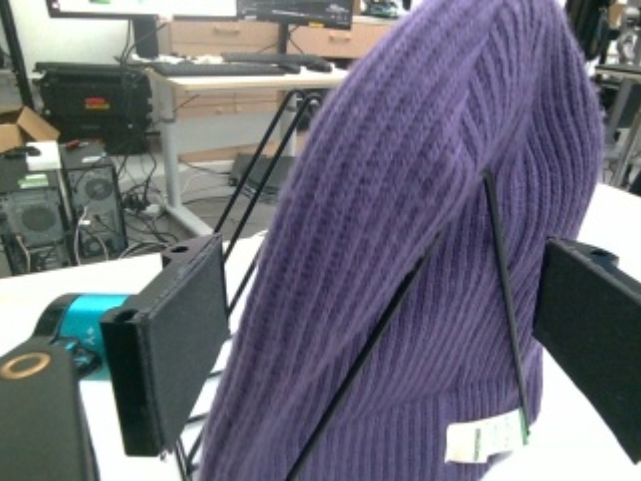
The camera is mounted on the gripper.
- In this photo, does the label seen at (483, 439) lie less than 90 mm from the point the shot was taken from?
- no
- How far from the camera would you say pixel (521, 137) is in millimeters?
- 159 mm
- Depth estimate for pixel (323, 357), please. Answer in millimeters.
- 130 mm
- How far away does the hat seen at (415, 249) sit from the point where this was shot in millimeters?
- 127 mm
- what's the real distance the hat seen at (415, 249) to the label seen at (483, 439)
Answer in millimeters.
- 149 mm
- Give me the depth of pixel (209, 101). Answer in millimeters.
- 1910 mm
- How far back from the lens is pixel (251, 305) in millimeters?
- 118 mm
